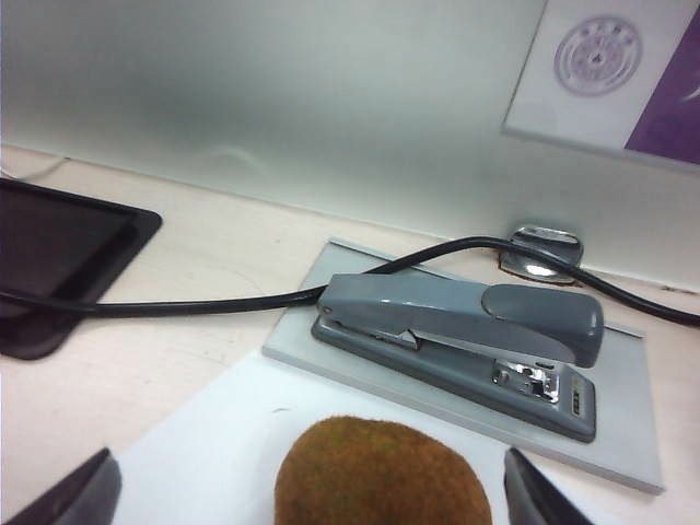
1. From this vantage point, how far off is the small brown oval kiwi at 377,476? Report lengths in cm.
14.5 cm
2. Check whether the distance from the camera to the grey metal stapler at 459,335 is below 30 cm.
yes
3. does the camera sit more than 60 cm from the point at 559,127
no
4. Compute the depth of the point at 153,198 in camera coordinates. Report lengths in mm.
321 mm
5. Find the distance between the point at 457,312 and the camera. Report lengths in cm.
20.6 cm
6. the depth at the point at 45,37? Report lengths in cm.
28.9 cm
